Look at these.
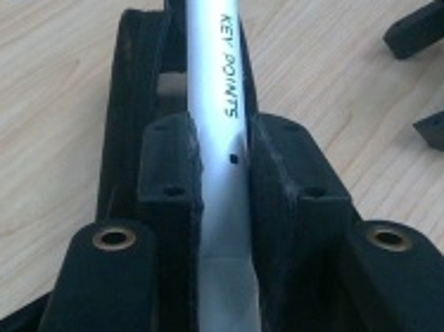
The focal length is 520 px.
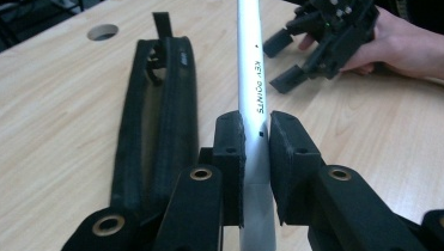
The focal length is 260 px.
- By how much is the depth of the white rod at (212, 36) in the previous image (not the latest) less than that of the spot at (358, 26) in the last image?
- 0.141 metres
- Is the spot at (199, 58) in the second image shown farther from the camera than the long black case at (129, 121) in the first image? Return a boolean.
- True
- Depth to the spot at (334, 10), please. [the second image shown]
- About 0.261 metres
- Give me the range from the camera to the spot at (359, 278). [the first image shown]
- About 0.070 metres
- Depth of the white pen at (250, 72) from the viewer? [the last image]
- About 0.116 metres
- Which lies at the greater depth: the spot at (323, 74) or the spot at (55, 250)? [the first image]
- The spot at (323, 74)
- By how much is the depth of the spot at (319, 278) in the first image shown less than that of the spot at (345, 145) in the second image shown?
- 0.189 metres
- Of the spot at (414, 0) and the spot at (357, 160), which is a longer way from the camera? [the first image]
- The spot at (414, 0)
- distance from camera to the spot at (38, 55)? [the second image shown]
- About 0.393 metres
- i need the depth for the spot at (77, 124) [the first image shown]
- About 0.288 metres
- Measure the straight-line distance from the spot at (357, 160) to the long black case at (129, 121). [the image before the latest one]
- About 0.134 metres
